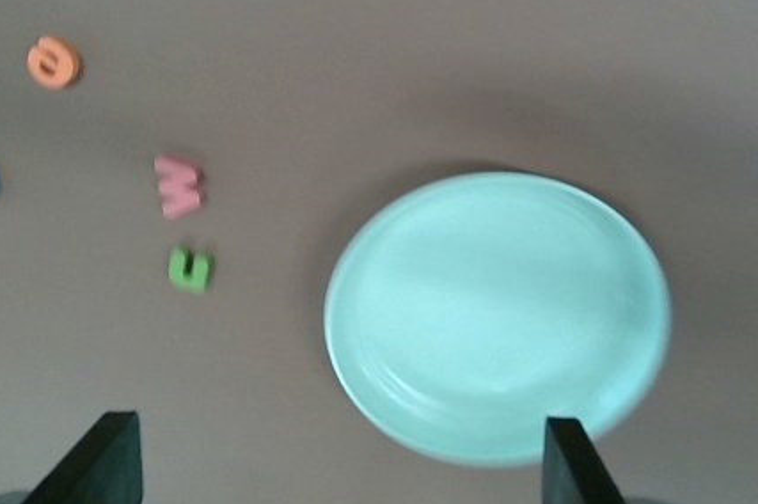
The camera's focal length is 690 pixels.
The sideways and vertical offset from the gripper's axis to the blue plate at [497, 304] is 3.0 inches to the right and 1.7 inches down.
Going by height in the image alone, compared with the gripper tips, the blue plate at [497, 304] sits higher.
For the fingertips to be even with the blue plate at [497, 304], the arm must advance 9.9 inches.
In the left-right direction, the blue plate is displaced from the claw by 3.0 inches to the right.
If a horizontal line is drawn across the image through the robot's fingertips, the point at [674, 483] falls below it.
